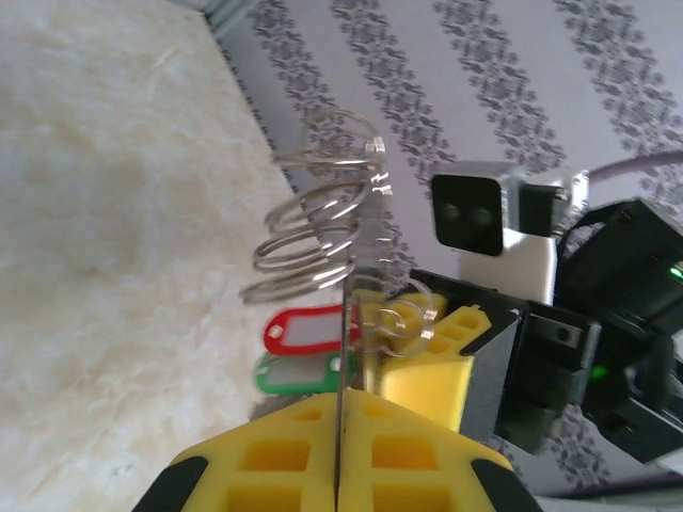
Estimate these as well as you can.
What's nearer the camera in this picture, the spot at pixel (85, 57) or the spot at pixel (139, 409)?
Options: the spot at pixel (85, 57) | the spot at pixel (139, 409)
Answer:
the spot at pixel (139, 409)
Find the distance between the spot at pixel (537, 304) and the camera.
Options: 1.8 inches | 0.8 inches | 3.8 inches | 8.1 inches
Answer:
8.1 inches
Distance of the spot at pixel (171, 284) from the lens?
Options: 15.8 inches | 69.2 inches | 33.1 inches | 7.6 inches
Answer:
15.8 inches
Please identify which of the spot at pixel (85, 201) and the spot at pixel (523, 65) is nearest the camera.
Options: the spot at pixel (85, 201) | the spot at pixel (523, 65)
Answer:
the spot at pixel (85, 201)
